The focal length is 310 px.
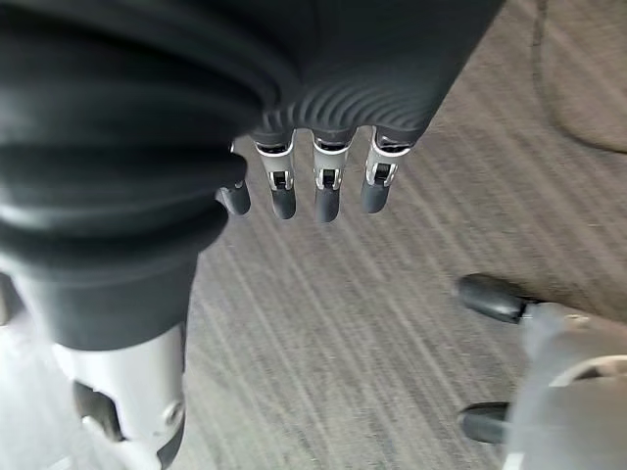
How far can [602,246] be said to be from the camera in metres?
0.51

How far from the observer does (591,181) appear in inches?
20.54

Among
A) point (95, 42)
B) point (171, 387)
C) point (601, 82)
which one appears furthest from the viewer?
point (601, 82)

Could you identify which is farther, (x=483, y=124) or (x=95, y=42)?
(x=483, y=124)

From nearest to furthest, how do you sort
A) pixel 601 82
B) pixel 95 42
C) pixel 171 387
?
pixel 95 42, pixel 171 387, pixel 601 82

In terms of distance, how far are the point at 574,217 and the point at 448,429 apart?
1.442ft

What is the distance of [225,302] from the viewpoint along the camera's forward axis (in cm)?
77.3

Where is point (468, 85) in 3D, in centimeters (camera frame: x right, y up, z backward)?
(32.2, 31.6, -58.6)

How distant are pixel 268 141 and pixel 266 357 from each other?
0.67 meters

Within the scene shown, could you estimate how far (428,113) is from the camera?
3.78 inches

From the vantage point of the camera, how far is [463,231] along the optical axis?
0.57 meters

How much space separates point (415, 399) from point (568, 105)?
1.976 feet

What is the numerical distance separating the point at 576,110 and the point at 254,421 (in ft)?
2.97

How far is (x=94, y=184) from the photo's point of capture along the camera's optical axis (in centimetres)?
4.3

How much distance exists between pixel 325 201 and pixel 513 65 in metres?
0.62

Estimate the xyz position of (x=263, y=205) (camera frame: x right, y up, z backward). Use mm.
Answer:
(-86, 110, -727)

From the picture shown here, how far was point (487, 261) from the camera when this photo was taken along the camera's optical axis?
56.2cm

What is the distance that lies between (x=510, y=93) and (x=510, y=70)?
4.4 centimetres

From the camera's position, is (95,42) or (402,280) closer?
(95,42)

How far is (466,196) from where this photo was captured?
575 millimetres

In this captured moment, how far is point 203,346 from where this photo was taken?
80.2cm

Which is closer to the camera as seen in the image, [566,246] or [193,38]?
[193,38]

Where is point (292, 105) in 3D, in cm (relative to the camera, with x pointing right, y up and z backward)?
(-0.2, 3.9, -8.2)
